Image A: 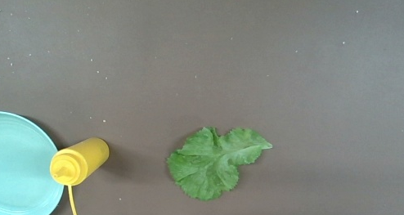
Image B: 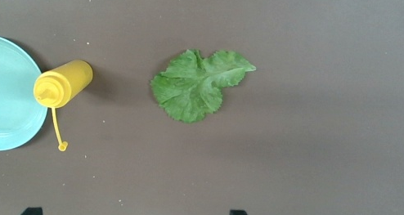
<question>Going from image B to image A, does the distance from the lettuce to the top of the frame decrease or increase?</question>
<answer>Increase</answer>
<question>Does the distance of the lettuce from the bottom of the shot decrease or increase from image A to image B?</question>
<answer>Increase</answer>
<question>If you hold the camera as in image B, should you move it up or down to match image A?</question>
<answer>Up</answer>
